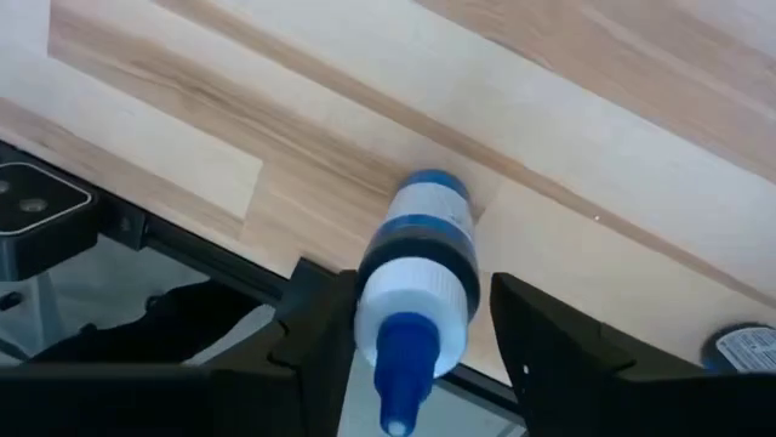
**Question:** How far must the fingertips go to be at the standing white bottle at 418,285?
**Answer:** Looks like 15 mm.

